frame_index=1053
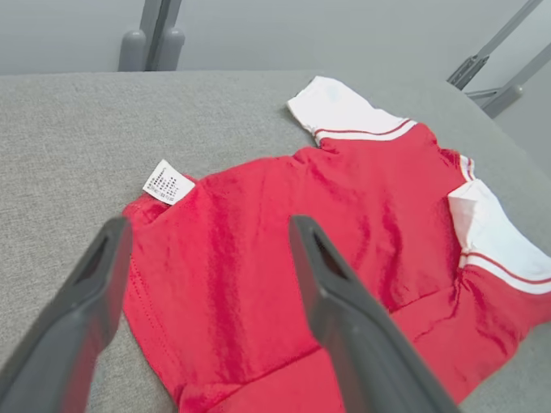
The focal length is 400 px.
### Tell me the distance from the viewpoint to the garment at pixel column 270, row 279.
Measured from the camera, the garment at pixel column 270, row 279 is 26.5 centimetres away.

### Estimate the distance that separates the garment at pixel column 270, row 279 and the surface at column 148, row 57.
As the crow flies, the garment at pixel column 270, row 279 to the surface at column 148, row 57 is 55.4 centimetres.

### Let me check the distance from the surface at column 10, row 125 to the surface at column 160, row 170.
The surface at column 160, row 170 lies at a distance from the surface at column 10, row 125 of about 12.1 centimetres.

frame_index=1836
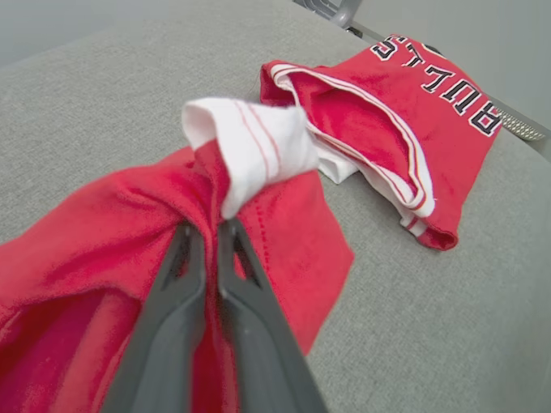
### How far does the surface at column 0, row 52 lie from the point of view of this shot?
The distance between the lens and the surface at column 0, row 52 is 56.0 centimetres.

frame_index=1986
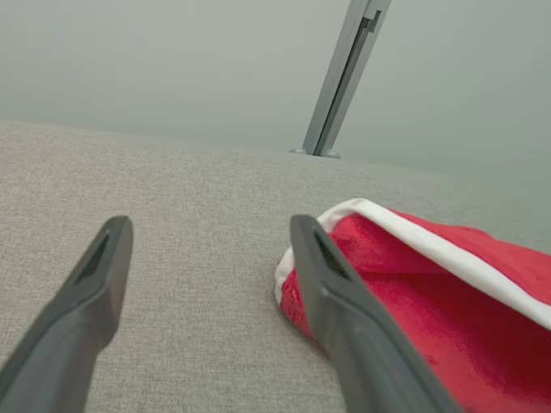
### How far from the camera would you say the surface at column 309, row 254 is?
The scene depth at the surface at column 309, row 254 is 9.2 centimetres.

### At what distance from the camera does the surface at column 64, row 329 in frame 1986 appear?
The depth of the surface at column 64, row 329 in frame 1986 is 6.6 centimetres.

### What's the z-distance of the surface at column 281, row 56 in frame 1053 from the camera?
From the lens, the surface at column 281, row 56 in frame 1053 is about 84.3 centimetres away.

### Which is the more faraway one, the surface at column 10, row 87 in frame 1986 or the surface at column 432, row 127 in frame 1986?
Of the surface at column 10, row 87 in frame 1986 and the surface at column 432, row 127 in frame 1986, the more remote from the camera is the surface at column 432, row 127 in frame 1986.

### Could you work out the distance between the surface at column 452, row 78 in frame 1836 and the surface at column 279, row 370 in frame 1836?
The surface at column 279, row 370 in frame 1836 lies at a distance from the surface at column 452, row 78 in frame 1836 of about 40.4 centimetres.

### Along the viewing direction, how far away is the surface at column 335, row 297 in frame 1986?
The distance between the lens and the surface at column 335, row 297 in frame 1986 is 8.1 centimetres.

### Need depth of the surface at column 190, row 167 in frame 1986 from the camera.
The camera is separated from the surface at column 190, row 167 in frame 1986 by 38.5 centimetres.

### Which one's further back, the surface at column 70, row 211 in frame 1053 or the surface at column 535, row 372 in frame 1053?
Seen from the camera, of the surface at column 70, row 211 in frame 1053 and the surface at column 535, row 372 in frame 1053 the further one is the surface at column 535, row 372 in frame 1053.

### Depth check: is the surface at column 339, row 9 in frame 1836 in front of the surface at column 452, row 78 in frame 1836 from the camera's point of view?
Nope

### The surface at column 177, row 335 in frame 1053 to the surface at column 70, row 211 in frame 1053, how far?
The distance of the surface at column 177, row 335 in frame 1053 from the surface at column 70, row 211 in frame 1053 is about 10.8 centimetres.

